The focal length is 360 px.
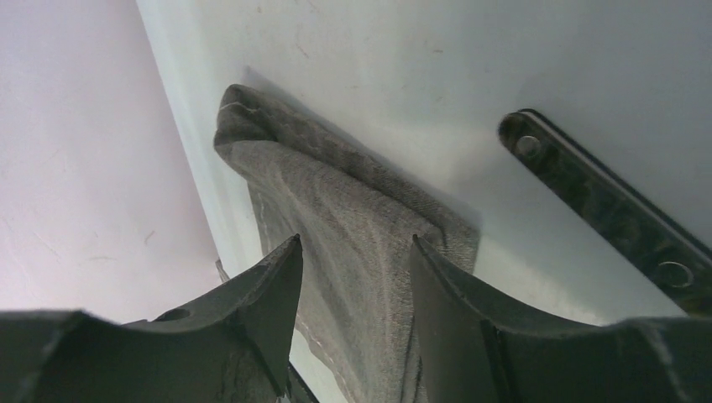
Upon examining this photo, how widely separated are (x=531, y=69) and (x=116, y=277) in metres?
0.907

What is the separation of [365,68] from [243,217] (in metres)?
0.351

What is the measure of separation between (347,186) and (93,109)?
0.713 meters

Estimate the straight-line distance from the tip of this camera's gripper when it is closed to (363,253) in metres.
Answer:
0.044

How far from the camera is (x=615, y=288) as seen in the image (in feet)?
0.343

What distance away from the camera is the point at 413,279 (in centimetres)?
13.3

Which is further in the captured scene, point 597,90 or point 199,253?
point 199,253

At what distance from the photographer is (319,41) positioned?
0.619 ft

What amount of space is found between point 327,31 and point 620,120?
0.452 feet

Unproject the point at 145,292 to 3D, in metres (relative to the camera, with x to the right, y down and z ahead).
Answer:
(-0.487, 0.207, 0.819)

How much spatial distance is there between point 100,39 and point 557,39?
80.2cm

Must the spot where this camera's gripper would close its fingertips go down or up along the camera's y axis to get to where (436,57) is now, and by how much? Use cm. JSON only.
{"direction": "up", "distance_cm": 6.9}

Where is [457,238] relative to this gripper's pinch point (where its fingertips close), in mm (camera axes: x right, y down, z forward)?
(42, -2, 0)

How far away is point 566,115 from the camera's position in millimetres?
100

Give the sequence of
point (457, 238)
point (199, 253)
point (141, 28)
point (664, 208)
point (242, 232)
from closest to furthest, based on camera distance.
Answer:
point (664, 208), point (457, 238), point (242, 232), point (141, 28), point (199, 253)

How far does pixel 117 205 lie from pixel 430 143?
0.791 m

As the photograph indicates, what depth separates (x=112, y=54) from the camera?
0.665 m

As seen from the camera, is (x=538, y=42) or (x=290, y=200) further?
(x=290, y=200)

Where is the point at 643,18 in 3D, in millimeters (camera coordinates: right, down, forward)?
(63, -41, 80)

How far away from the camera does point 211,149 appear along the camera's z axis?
1.625ft

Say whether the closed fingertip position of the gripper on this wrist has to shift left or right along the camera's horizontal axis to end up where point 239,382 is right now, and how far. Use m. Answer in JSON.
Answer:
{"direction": "left", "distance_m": 0.021}

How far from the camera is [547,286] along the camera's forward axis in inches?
4.87

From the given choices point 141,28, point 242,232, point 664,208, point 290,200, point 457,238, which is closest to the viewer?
point 664,208

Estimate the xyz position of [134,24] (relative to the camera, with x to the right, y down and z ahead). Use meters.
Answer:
(-0.420, -0.332, 0.671)

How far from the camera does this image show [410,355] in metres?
0.182

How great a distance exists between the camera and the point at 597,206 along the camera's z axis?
95mm
